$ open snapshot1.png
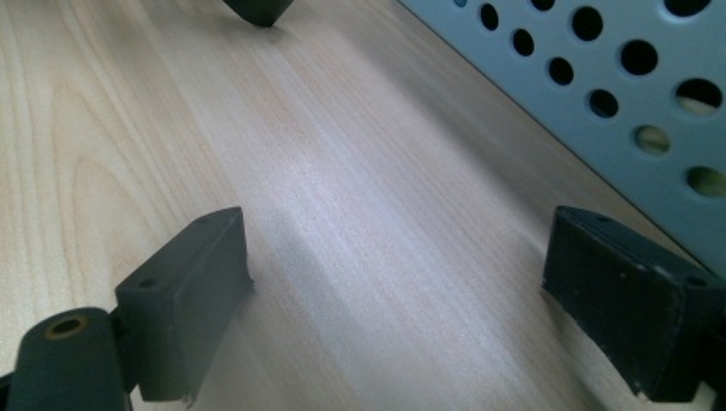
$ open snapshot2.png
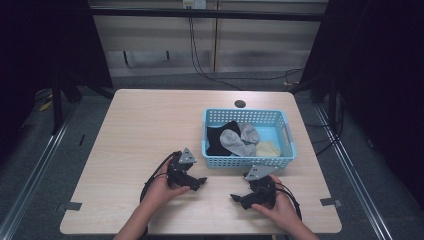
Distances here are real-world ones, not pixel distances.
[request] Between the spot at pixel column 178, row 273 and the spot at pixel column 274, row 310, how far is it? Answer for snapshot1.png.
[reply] Approximately 39 mm.
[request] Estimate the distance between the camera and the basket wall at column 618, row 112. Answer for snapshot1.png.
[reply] Approximately 96 mm.
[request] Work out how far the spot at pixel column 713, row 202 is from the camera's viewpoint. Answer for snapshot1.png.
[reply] Approximately 88 mm.
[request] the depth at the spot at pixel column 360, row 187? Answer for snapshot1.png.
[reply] Approximately 115 mm.
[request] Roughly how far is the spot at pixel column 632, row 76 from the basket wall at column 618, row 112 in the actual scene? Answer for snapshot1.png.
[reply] Approximately 10 mm.
